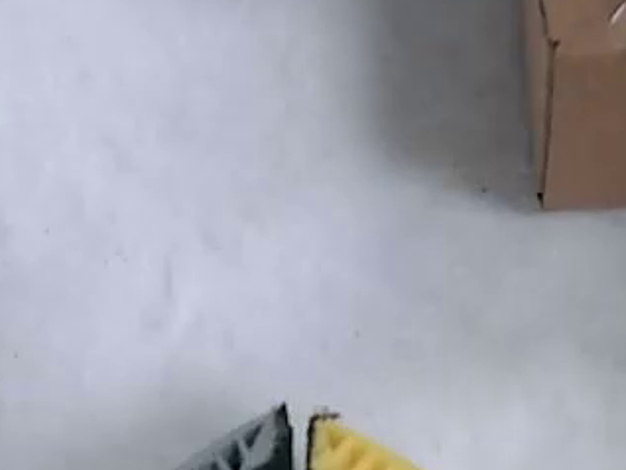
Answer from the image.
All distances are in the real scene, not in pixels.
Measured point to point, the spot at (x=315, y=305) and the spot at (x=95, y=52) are 8.4 cm apart.
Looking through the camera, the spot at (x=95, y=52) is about 20.9 cm away.
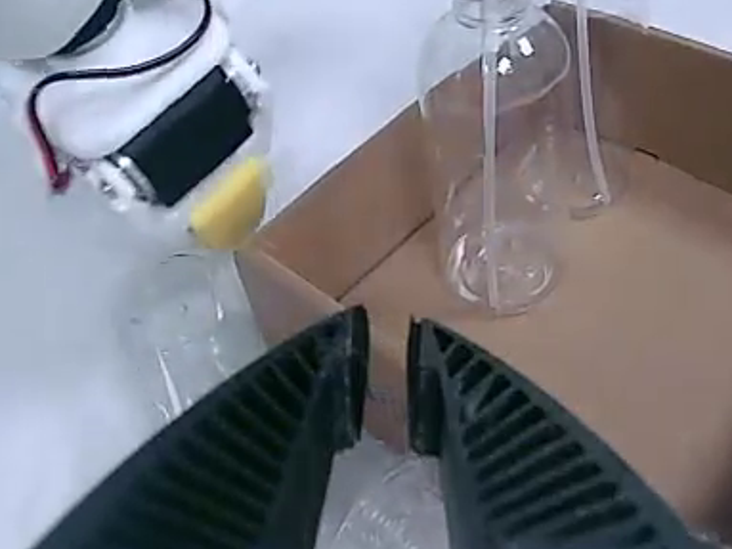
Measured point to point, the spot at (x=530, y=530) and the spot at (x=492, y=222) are 18.9 cm apart.
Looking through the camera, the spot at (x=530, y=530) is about 9.0 cm away.
